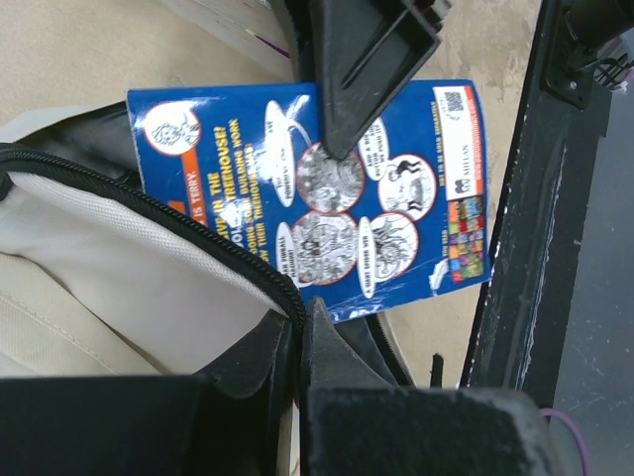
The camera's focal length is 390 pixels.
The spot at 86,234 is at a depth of 7.3 inches.
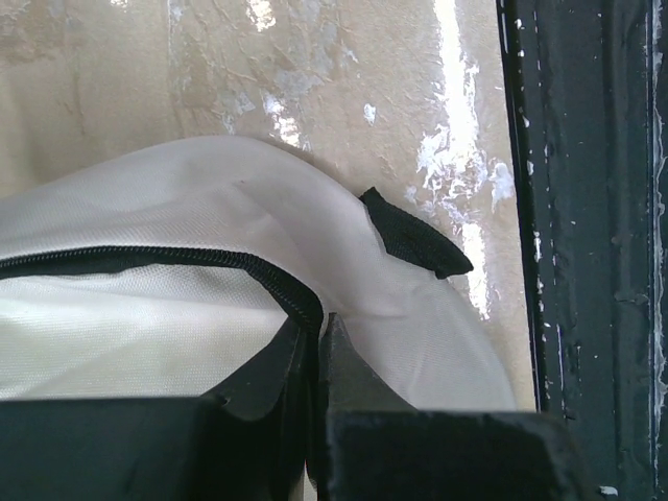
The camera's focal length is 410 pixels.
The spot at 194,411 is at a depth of 1.4 inches.
